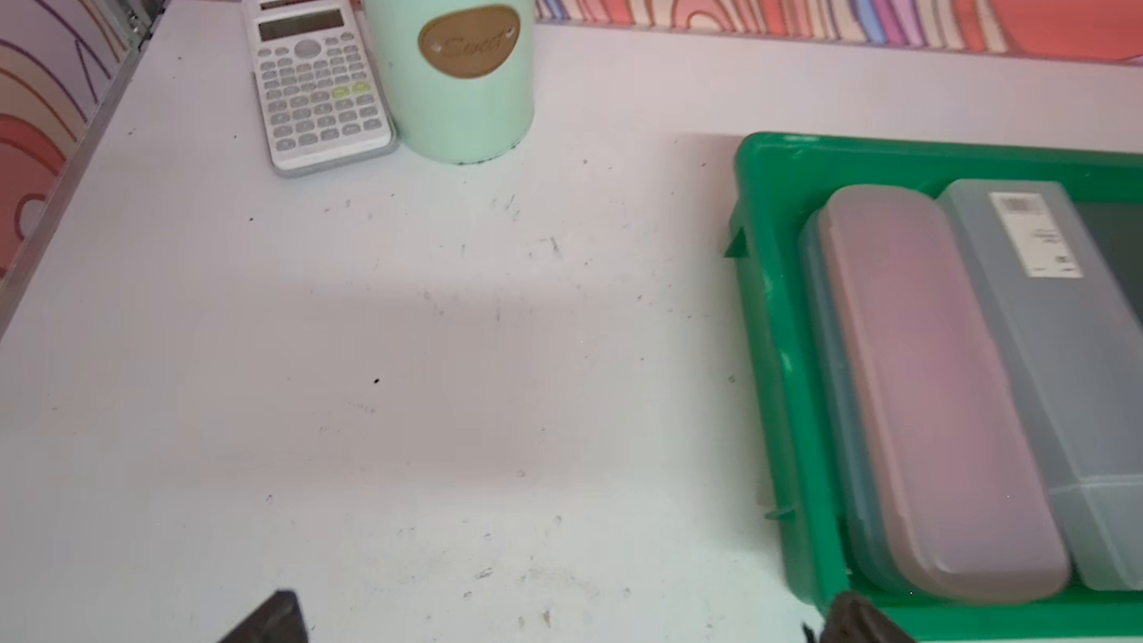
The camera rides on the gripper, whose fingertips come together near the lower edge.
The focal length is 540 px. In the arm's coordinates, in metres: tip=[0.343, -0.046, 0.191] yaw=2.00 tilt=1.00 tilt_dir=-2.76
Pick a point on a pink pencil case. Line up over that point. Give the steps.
Pink pencil case: pixel (935, 379)
Going straight down, the gripper lands at: (529, 642)
Offset right in the image ≈ 0.209 m
Offset up in the image ≈ 0.111 m
Image right, in the arm's axes = (cos(yaw), sin(yaw)) = (cos(2.00), sin(2.00)) = (-0.416, 0.909)
Image up, in the arm's axes = (-sin(yaw), cos(yaw)) = (-0.909, -0.416)
Move = offset right * image right + offset up * image up = 0.209 * (-0.416, 0.909) + 0.111 * (-0.909, -0.416) = (-0.188, 0.144) m
Goal = tip + move = (0.343, -0.046) + (-0.188, 0.144) = (0.155, 0.098) m
Length of the move = sqrt((-0.188)^2 + 0.144^2) = 0.237 m
Lined up before moving (within 0.02 m)? 0.237 >= 0.02, so no
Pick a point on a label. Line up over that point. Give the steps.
Label: pixel (1038, 237)
Going straight down, the gripper lands at: (529, 642)
Offset right in the image ≈ 0.288 m
Offset up in the image ≈ 0.189 m
Image right, in the arm's axes = (cos(yaw), sin(yaw)) = (cos(2.00), sin(2.00)) = (-0.416, 0.909)
Image up, in the arm's axes = (-sin(yaw), cos(yaw)) = (-0.909, -0.416)
Move = offset right * image right + offset up * image up = 0.288 * (-0.416, 0.909) + 0.189 * (-0.909, -0.416) = (-0.292, 0.183) m
Goal = tip + move = (0.343, -0.046) + (-0.292, 0.183) = (0.051, 0.137) m
Length of the move = sqrt((-0.292)^2 + 0.183^2) = 0.345 m
Lined up before moving (within 0.02 m)? 0.345 >= 0.02, so no
